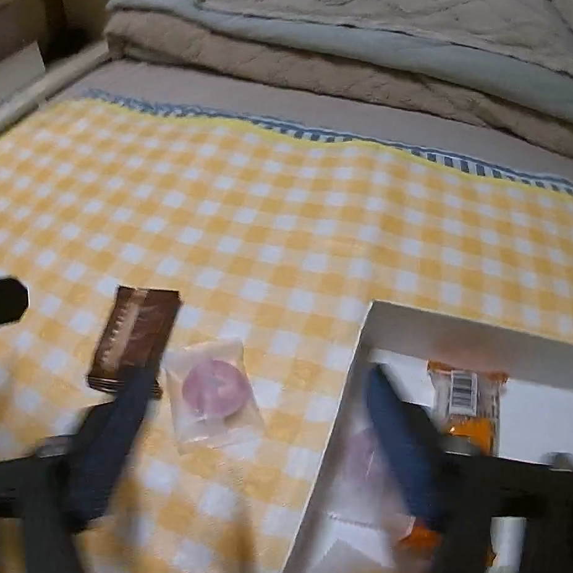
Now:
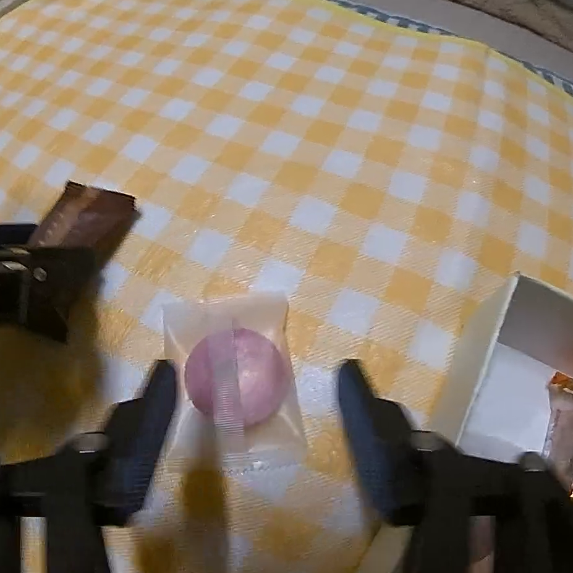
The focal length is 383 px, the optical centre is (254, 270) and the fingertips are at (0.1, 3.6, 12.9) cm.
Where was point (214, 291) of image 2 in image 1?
[195, 341]
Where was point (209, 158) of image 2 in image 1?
[181, 258]
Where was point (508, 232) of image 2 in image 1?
[388, 280]
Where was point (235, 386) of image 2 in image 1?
[216, 395]
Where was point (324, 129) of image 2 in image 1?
[257, 232]
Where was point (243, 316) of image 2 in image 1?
[215, 354]
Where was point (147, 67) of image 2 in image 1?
[128, 191]
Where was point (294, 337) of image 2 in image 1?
[248, 363]
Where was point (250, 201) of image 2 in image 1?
[212, 285]
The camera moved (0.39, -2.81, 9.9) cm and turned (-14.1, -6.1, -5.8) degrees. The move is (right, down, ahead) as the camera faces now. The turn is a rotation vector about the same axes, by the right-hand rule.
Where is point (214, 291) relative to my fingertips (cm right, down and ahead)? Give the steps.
Same point in image 1: (195, 341)
Lens distortion: small
Without the rotation = (195, 341) rotated by (14.1, 6.1, 5.8) degrees = (235, 242)
Disparity in y = 242 − 291 = -49 px
Pixels from centre = 242 − 270 = -28 px
Depth = (focal length × move down − pixels from centre × move ahead) / disparity = (383 × (-2.81) − (-28) × 9.9) / (-49) = (-1076.23 − (-277.2)) / (-49) = -799.03 / (-49) = 16.3 cm
Right of the camera = (x − centre x) × depth / focal length = (214 − 254) × 16.3 / 383 = -1.7 cm
Down from the camera = (y − centre y) × depth / focal length = (291 − 270) × 16.3 / 383 = 0.9 cm
Offset = (right, down, depth) − fingertips = (-1.7, 0.9, 16.3) − (0.1, 3.6, 12.9) = (-1.8, -2.7, 3.4) cm
Is that point where the fingertips would close? no
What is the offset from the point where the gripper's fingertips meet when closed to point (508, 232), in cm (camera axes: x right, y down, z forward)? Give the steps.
Same point in image 1: (388, 280)
Lens distortion: too large to triangulate
Depth by eye ≈ 16.2 cm
Right of the camera ≈ 12.9 cm
Down from the camera ≈ -1.9 cm
Offset = (right, down, depth) − fingertips = (12.9, -1.9, 16.2) − (0.1, 3.6, 12.9) = (12.8, -5.5, 3.3) cm
Is that point where the fingertips would close? no
